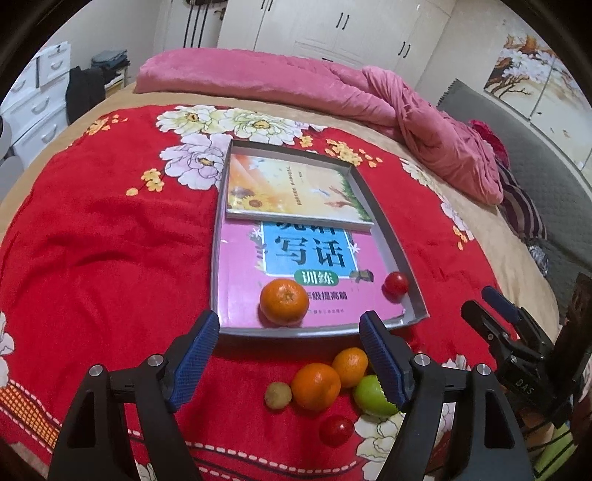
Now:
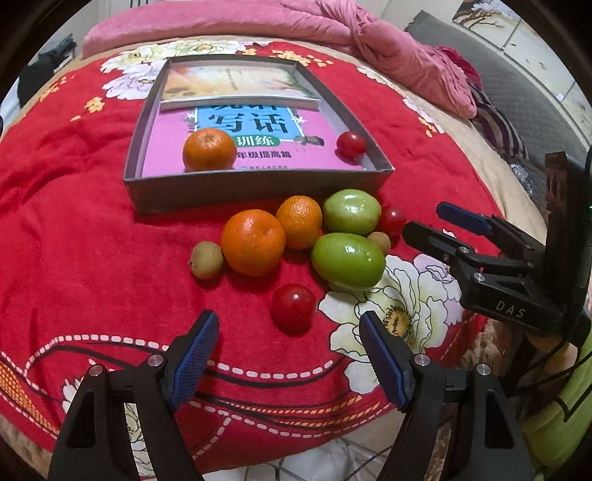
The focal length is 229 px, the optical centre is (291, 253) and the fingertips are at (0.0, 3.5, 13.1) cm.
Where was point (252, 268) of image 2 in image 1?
[315, 408]
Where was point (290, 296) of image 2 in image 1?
[337, 426]
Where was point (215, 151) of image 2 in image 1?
[294, 310]
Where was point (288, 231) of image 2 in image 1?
[342, 379]
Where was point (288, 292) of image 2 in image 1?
[336, 422]
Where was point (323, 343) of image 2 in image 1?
[352, 451]
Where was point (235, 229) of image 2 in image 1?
[307, 383]
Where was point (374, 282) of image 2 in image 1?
[395, 412]
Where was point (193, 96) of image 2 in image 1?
[260, 208]
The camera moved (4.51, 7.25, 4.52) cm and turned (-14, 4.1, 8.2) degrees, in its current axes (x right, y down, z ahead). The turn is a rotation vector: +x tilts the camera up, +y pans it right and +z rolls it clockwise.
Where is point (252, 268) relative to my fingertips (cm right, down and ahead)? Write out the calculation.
Match in image 1: (315, 408)
Lens distortion: too large to triangulate
Depth by eye ≈ 13.4 cm
Right of the camera = (x - centre x) × depth / focal length = (252 - 291) × 13.4 / 229 = -2.3 cm
Down from the camera = (y - centre y) × depth / focal length = (268 - 253) × 13.4 / 229 = 0.9 cm
Offset = (right, down, depth) - fingertips = (-2.3, 0.9, 13.4) - (0.0, 3.5, 13.1) = (-2.3, -2.6, 0.3) cm
Between the fingers? no
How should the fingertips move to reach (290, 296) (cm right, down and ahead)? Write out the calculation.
Match in image 1: (337, 426)
Lens distortion: too large to triangulate
Depth by eye ≈ 13.5 cm
Right of the camera = (x - centre x) × depth / focal length = (290 - 291) × 13.5 / 229 = -0.1 cm
Down from the camera = (y - centre y) × depth / focal length = (296 - 253) × 13.5 / 229 = 2.5 cm
Offset = (right, down, depth) - fingertips = (-0.1, 2.5, 13.5) - (0.0, 3.5, 13.1) = (-0.1, -1.0, 0.4) cm
Between the fingers? maybe
